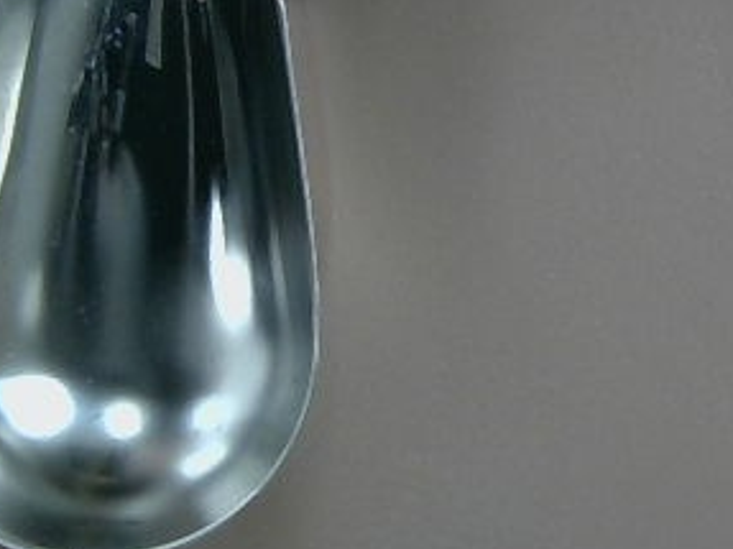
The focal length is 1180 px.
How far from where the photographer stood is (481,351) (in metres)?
0.321

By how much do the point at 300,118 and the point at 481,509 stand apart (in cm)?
11.8

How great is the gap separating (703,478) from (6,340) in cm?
18.5

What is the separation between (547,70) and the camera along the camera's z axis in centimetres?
30.2

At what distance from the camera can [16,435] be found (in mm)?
292

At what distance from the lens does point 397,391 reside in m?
0.326

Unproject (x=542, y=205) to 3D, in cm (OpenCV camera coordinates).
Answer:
(4.7, -1.8, 31.1)

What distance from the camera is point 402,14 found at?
30.1 cm

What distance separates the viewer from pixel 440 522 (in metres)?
0.334

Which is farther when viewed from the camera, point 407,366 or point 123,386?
point 407,366

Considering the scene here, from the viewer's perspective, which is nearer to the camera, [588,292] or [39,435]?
[39,435]

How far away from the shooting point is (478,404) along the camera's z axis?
325mm

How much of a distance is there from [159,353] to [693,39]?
0.509 ft

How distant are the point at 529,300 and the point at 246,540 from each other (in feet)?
0.335

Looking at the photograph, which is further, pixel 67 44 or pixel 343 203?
pixel 343 203

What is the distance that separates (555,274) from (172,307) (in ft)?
0.324

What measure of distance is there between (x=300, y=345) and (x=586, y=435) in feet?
0.287

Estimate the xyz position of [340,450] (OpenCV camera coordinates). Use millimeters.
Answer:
(-6, 48, 331)

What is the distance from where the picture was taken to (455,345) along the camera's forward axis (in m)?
0.322

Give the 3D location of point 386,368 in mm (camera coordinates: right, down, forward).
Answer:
(6, 25, 324)

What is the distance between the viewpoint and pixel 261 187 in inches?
11.46
